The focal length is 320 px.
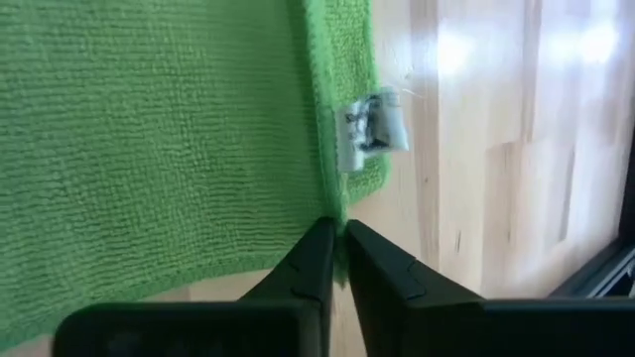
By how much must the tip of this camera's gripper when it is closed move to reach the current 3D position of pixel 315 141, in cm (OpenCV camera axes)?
(-1.1, -3.2, 0.8)

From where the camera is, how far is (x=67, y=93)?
8.1 cm

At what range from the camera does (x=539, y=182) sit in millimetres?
235

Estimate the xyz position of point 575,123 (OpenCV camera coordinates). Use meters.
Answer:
(0.206, -0.045, 0.254)

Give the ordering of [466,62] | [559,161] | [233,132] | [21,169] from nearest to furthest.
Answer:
1. [21,169]
2. [233,132]
3. [466,62]
4. [559,161]

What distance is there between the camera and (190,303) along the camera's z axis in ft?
0.116

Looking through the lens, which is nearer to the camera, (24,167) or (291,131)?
(24,167)

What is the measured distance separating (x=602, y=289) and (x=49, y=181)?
44.9 cm

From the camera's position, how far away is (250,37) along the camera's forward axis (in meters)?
0.103

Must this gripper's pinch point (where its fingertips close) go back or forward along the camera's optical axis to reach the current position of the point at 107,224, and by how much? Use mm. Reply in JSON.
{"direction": "back", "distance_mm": 19}

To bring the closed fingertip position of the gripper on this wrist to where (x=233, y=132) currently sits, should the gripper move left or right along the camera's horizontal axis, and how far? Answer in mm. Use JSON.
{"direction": "left", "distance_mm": 38}

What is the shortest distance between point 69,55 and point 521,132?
0.235 meters

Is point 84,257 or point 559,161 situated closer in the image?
point 84,257

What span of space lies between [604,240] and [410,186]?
31.8cm

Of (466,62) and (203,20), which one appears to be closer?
(203,20)

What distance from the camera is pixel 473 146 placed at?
18.3 centimetres

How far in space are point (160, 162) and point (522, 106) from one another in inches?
8.41

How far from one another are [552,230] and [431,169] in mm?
172

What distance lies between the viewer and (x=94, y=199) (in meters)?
0.087

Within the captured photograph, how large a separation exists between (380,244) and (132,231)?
7.1 centimetres

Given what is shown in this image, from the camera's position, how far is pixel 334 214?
0.116 metres

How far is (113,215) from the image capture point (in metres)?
0.090

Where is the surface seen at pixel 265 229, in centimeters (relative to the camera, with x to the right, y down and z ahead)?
(-1.8, 1.8, 11.5)

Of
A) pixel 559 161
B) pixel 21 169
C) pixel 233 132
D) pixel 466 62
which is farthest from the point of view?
pixel 559 161

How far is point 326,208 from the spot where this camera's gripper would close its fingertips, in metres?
0.015

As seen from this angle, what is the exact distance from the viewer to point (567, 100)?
0.239 meters

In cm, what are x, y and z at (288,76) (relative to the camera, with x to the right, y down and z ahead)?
(-1.0, -3.5, 11.1)
